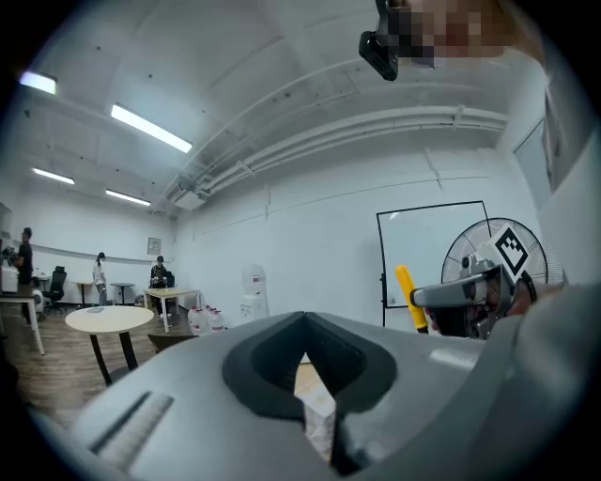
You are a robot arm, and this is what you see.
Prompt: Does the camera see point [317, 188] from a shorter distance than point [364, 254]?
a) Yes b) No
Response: b

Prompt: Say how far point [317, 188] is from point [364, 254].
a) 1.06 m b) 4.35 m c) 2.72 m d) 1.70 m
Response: a

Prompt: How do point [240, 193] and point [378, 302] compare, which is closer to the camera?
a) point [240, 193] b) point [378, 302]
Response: b

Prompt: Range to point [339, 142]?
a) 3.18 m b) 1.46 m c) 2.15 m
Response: b

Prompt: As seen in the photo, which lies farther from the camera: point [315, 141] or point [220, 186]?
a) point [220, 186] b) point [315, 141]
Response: a

